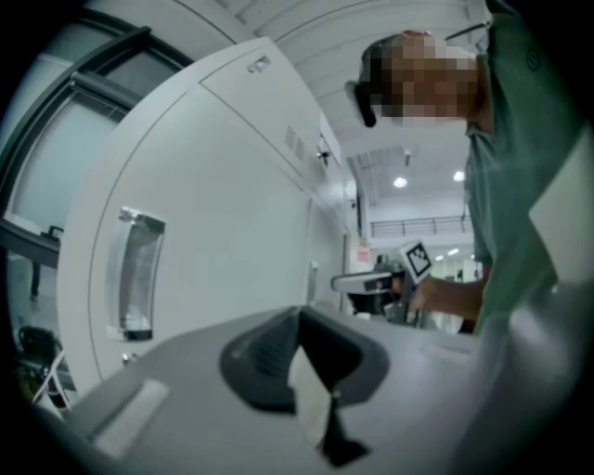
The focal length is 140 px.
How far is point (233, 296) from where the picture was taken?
14.6cm

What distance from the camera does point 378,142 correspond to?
1240 millimetres

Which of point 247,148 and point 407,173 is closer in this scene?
point 247,148

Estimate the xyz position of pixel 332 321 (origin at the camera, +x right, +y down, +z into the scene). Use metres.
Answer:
(0.022, 0.052, 0.078)

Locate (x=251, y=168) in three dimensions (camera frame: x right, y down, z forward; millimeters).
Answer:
(-64, -95, 177)

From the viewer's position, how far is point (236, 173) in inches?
6.19

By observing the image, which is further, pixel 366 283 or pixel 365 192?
pixel 365 192

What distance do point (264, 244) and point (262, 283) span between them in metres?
0.055

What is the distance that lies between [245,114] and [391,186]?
6.593 m

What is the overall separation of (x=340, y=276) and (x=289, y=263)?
0.301ft

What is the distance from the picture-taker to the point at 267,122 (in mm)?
205

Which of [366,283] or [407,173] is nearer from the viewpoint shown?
[366,283]

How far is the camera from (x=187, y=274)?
107mm

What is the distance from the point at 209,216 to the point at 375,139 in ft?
5.780

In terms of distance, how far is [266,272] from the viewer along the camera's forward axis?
0.193 m

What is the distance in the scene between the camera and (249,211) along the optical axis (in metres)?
0.174

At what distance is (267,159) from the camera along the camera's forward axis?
0.205m
